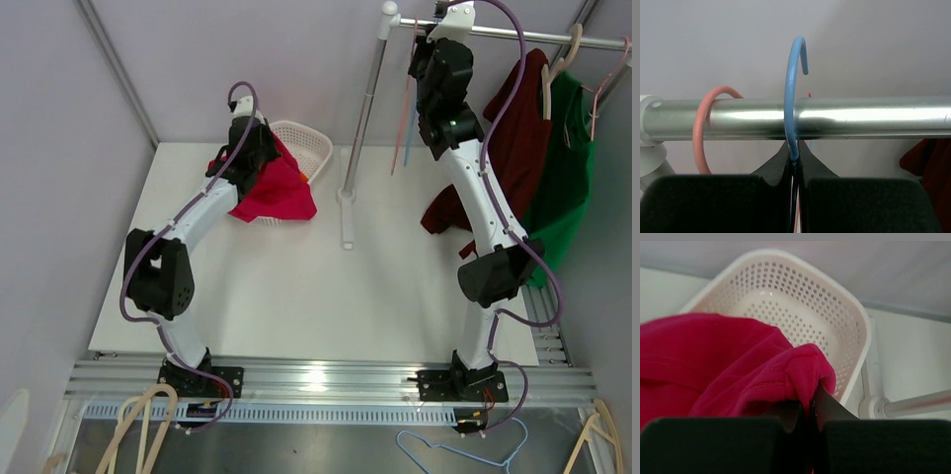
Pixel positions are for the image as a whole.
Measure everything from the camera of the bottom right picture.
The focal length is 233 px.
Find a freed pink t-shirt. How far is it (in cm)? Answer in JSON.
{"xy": [707, 359], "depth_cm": 26.3}
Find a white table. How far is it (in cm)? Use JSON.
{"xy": [927, 353], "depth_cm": 50.2}
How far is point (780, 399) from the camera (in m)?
0.096
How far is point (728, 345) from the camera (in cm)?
27.4
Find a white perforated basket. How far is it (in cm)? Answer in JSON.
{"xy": [796, 300], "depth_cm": 42.9}
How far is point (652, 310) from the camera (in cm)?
35.9
